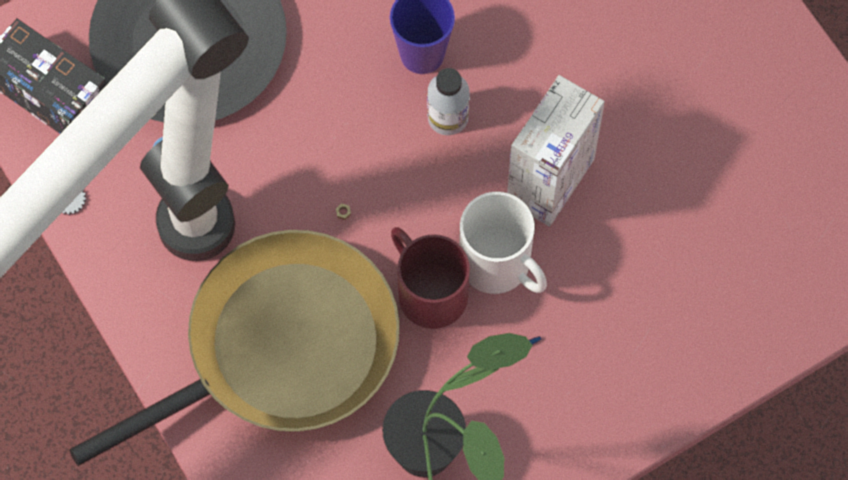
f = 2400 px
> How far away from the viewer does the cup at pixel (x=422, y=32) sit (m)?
~2.89 m
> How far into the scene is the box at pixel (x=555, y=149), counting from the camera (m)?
~2.66 m
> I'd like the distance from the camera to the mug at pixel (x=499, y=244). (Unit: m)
~2.80 m
